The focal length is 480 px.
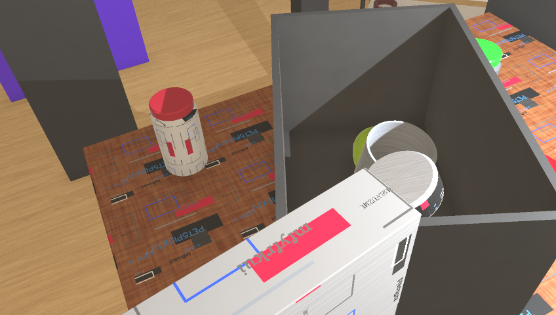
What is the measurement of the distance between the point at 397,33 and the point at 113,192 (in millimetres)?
494

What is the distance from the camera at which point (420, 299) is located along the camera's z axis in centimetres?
49.8

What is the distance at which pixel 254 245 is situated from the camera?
302 millimetres

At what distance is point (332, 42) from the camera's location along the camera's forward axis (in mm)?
703

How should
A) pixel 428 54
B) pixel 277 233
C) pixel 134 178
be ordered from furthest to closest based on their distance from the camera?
pixel 134 178 > pixel 428 54 > pixel 277 233

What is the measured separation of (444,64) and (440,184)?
10.36 inches

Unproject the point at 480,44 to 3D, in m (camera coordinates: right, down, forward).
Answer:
(0.307, -0.170, 0.722)

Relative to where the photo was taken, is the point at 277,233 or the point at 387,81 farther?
the point at 387,81

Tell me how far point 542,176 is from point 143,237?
510 mm

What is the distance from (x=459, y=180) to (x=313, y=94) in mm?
259

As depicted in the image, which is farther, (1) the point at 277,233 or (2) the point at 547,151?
(2) the point at 547,151

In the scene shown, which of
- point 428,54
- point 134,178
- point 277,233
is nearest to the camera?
point 277,233

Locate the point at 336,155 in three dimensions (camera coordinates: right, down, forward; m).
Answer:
(0.094, -0.003, 0.778)

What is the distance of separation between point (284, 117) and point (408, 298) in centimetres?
39.4

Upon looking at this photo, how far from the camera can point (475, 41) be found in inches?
23.77

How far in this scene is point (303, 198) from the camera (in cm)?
71.8

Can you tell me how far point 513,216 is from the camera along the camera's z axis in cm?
41.0

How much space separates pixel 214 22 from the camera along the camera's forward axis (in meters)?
2.713

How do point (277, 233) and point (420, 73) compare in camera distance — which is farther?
point (420, 73)

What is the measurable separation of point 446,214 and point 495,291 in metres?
0.202

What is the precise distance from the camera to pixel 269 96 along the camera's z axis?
0.901 metres

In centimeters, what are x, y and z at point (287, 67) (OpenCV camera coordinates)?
(1.5, -13.8, 73.2)

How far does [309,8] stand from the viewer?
170.1 cm
